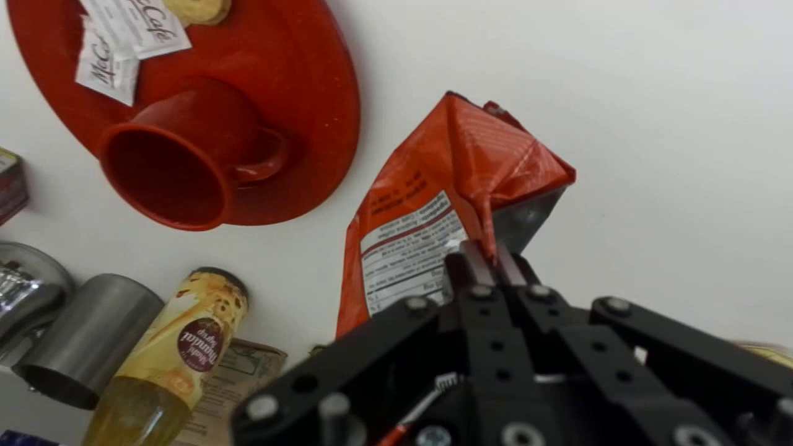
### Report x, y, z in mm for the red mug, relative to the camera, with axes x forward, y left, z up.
[282, 125, 47]

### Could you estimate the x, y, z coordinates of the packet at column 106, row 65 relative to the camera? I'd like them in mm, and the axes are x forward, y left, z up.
[345, 219, 119]

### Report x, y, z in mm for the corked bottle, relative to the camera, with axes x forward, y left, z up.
[402, 212, -147]

